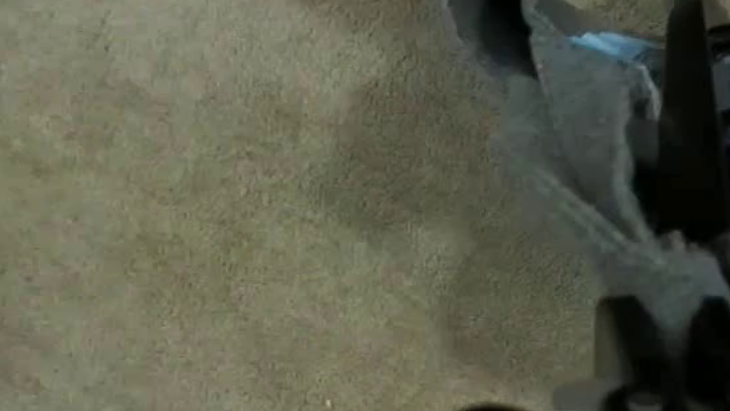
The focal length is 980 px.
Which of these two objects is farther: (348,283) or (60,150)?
(60,150)

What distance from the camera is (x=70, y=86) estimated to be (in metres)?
1.416

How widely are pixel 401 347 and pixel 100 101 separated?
0.529 m

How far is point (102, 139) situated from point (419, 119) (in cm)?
46.3

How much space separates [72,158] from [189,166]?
183 millimetres

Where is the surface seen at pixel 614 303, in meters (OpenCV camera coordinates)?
(0.042, 0.016, 0.159)

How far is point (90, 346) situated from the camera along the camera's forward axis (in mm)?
1488

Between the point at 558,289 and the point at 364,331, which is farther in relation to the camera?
the point at 364,331

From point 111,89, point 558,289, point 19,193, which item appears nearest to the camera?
point 558,289

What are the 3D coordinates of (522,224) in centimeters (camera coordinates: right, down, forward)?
(19.4, 2.3, 119.6)

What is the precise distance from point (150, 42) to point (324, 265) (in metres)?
0.371

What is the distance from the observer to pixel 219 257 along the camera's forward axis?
4.507 ft

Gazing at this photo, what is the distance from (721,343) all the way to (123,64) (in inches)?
51.44

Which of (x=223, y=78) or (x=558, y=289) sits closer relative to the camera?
(x=558, y=289)

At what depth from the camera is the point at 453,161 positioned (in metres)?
1.218

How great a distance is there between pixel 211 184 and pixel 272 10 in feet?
0.812

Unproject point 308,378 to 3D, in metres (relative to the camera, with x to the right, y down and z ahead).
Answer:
(-0.076, 0.238, 1.354)

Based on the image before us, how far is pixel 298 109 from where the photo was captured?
1.289 meters

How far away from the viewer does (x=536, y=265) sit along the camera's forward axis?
1.198 meters

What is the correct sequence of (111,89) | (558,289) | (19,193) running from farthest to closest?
(19,193), (111,89), (558,289)

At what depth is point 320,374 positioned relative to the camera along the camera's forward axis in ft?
4.417

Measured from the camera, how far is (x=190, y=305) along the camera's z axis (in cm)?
140.7

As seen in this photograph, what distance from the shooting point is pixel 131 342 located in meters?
1.458
